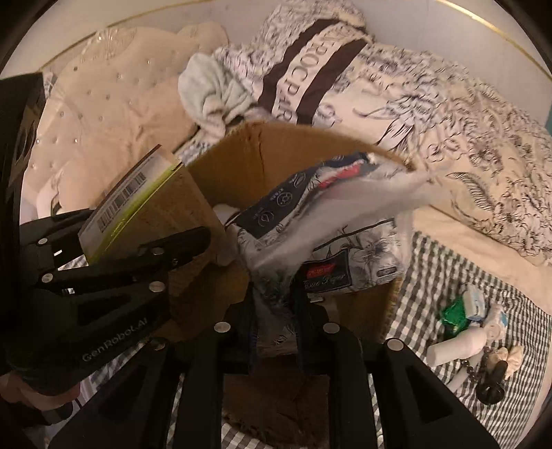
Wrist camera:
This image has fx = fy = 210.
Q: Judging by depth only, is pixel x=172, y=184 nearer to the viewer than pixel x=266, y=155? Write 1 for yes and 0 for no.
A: 1
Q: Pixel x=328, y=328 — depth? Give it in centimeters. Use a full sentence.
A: From where the picture was taken, pixel x=328, y=328 is about 7.6 cm away.
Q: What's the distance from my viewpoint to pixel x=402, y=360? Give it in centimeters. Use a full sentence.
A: Pixel x=402, y=360 sits 5.3 cm from the camera.
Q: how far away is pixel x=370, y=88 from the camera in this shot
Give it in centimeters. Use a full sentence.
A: The depth of pixel x=370, y=88 is 28.1 cm.
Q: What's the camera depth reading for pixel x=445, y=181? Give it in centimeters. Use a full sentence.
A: The depth of pixel x=445, y=181 is 27.6 cm.
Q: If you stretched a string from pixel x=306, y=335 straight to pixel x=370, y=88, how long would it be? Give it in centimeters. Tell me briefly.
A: Straight-line distance, pixel x=306, y=335 to pixel x=370, y=88: 38.6 cm.
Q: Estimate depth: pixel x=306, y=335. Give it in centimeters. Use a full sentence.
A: Along the camera's viewing axis, pixel x=306, y=335 is 7.6 cm out.
